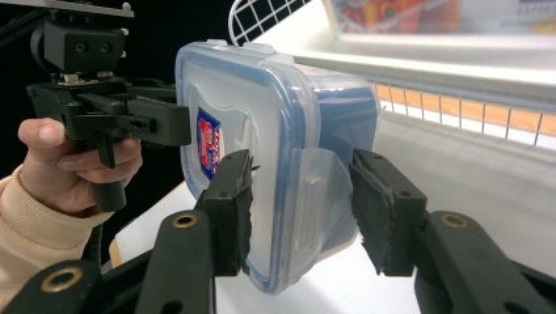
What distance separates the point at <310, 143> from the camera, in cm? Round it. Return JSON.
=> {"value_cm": 9}
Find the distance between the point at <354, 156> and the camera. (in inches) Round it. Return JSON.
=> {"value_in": 4}
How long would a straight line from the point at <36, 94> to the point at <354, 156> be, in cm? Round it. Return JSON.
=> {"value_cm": 23}
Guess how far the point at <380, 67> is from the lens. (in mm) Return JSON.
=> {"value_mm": 193}
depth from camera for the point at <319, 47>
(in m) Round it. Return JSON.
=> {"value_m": 0.26}
